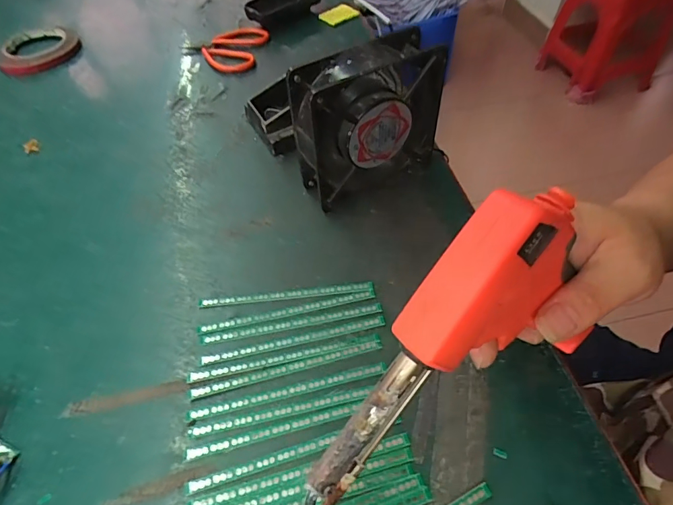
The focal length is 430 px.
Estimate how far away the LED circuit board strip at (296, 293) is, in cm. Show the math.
Edge pixels: (199, 304), (373, 285)
Real span ≈ 13.7 cm
Apparent span = √((373 - 199)² + (304 - 285)²) = 175 px
Distance = focal length · real span / apparent span = 430 · 13.7 / 175 = 33.7 cm
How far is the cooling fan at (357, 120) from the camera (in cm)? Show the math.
Edge pixels: (291, 120), (447, 63)
Real span ≈ 14.0 cm
Apparent span = √((447 - 291)² + (120 - 63)²) = 166 px
Distance = focal length · real span / apparent span = 430 · 14.0 / 166 = 36.3 cm
